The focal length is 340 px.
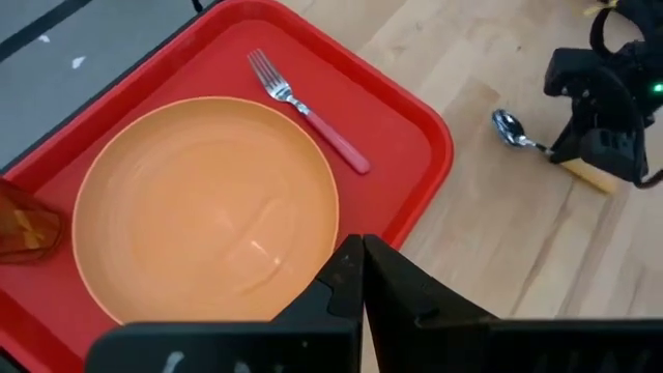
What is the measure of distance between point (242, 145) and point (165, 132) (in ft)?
0.26

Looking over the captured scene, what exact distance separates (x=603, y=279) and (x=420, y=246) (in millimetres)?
227

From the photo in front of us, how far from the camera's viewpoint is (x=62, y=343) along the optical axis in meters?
0.31

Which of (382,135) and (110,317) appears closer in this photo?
(110,317)

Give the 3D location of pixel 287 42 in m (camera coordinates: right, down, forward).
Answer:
(-0.061, -0.193, 0.439)

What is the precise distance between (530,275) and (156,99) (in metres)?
0.48

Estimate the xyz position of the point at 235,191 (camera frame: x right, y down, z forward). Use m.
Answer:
(-0.106, 0.002, 0.360)

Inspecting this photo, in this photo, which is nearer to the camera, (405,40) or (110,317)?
(110,317)

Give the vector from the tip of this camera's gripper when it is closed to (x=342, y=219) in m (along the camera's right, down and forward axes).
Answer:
(-0.001, 0.013, 0.262)

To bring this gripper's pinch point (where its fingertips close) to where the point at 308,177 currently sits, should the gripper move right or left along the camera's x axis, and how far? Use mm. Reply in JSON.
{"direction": "left", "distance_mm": 38}

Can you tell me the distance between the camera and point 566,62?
0.33m

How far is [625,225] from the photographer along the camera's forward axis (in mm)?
420

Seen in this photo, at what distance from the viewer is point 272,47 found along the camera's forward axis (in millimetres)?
433

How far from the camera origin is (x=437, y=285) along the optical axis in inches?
2.70

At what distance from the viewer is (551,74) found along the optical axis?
336 mm

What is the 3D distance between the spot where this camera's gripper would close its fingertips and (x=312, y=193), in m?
0.26

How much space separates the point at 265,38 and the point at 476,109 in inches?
11.55

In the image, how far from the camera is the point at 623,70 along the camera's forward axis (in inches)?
12.29

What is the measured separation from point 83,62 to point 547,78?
163.3 cm

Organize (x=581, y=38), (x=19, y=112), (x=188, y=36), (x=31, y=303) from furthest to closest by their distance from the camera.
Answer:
(x=19, y=112)
(x=581, y=38)
(x=188, y=36)
(x=31, y=303)

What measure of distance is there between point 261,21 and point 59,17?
59.39 inches

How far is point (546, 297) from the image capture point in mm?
376

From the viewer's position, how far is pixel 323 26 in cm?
45.8

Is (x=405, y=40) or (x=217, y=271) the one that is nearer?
(x=217, y=271)

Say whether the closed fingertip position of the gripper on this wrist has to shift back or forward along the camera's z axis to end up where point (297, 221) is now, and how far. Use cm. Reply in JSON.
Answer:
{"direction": "forward", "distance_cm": 24.6}

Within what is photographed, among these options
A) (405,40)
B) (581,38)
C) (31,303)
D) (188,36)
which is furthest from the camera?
(581,38)

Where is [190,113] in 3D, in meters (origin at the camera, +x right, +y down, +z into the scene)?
(-0.154, -0.081, 0.356)
